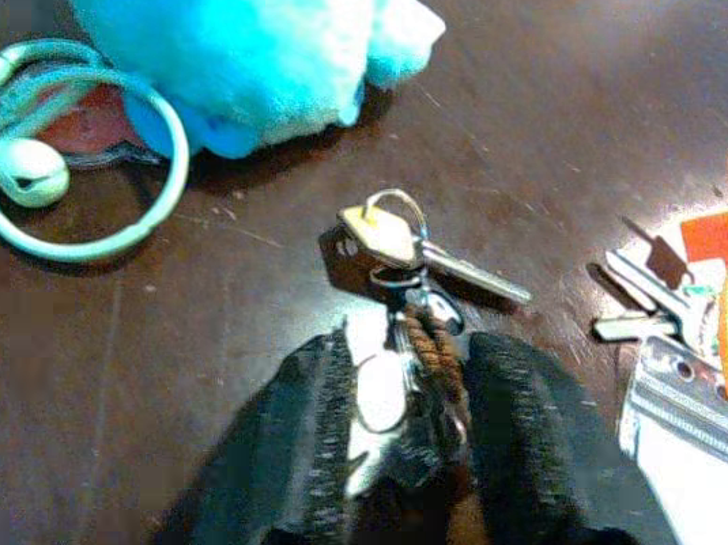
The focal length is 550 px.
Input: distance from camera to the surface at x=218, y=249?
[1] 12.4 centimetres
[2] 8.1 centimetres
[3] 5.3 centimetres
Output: [1] 12.4 centimetres
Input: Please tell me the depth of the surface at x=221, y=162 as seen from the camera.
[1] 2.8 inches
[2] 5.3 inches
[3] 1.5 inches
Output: [2] 5.3 inches
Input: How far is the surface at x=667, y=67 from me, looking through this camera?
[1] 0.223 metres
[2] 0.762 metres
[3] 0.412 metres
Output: [1] 0.223 metres
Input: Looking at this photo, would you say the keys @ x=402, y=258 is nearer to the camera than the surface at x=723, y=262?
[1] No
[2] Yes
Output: [2] Yes
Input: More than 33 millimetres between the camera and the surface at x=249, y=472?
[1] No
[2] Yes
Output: [2] Yes
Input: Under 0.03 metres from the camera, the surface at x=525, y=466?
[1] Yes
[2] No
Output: [2] No
